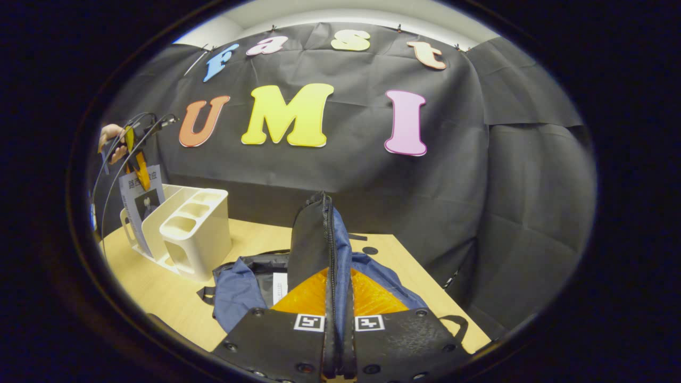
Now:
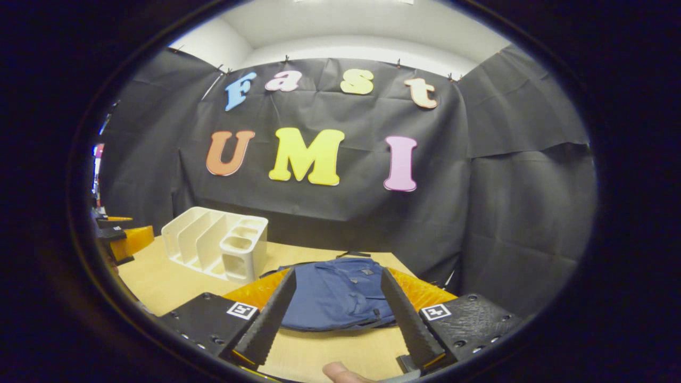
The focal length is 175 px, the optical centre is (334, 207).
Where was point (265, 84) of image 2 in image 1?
[247, 51]
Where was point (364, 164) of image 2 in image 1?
[359, 121]
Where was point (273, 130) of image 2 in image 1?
[249, 91]
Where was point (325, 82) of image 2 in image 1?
[314, 42]
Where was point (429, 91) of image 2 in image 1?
[435, 54]
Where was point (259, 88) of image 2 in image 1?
[240, 55]
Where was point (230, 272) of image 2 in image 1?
[179, 264]
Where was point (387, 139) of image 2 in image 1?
[388, 93]
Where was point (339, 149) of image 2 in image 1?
[327, 104]
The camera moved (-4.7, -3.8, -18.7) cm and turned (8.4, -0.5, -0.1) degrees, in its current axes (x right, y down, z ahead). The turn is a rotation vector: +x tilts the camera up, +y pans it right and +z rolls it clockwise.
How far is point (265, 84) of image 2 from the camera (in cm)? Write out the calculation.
Same point in image 1: (247, 51)
Lens distortion: too large to triangulate
Estimated depth: about 80.5 cm
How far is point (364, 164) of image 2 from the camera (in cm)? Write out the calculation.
Same point in image 1: (359, 121)
Lens distortion: too large to triangulate
Estimated depth: about 80.1 cm
